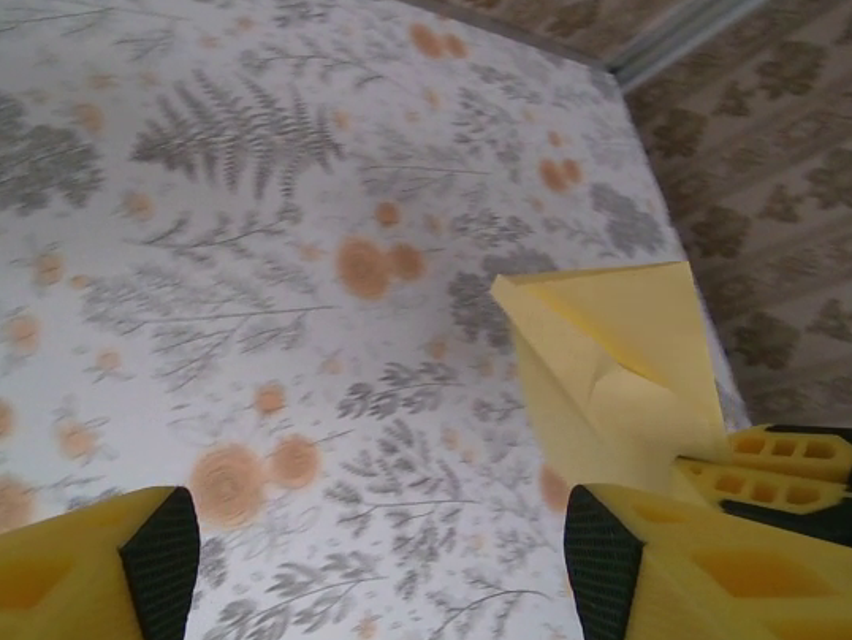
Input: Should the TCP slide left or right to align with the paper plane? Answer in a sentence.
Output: The paper plane is positioned to the gripper's right.
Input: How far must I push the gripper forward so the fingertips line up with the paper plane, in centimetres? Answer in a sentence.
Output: The along-axis distance from the fingertips to the paper plane works out to 15.2 cm.
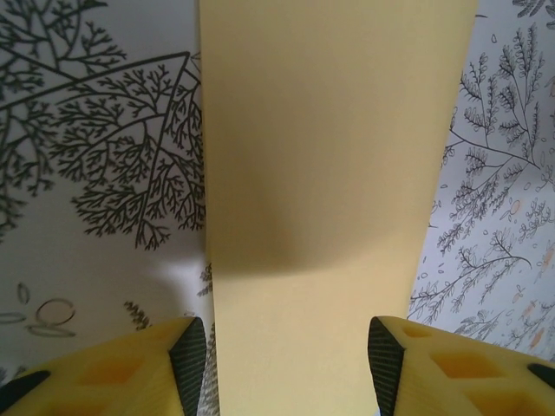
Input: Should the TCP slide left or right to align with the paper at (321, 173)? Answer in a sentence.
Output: The paper at (321, 173) is positioned to the gripper's right.
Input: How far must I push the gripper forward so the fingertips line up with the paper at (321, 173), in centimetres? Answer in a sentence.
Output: The along-axis distance from the fingertips to the paper at (321, 173) works out to 3.3 cm.
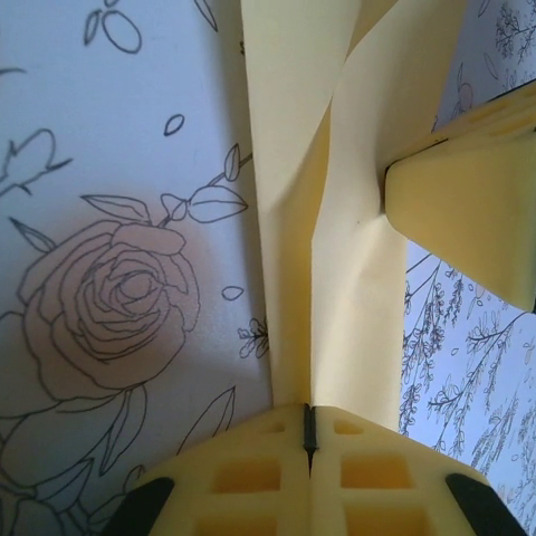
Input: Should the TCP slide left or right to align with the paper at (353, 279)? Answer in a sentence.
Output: The paper at (353, 279) is positioned to the gripper's right.
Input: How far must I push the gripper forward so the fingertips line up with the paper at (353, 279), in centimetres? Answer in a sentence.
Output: The along-axis distance from the fingertips to the paper at (353, 279) works out to 2.0 cm.
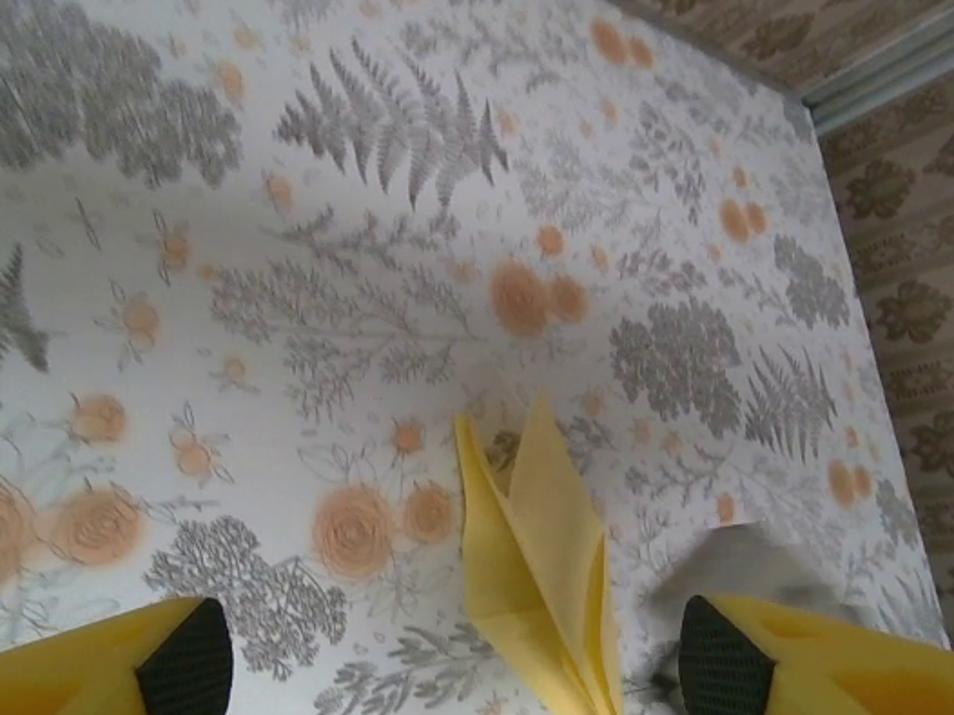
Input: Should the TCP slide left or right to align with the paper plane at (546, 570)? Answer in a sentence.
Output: The paper plane at (546, 570) is positioned to the gripper's right.
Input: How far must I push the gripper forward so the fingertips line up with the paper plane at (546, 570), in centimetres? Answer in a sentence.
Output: The along-axis distance from the fingertips to the paper plane at (546, 570) works out to 20.1 cm.
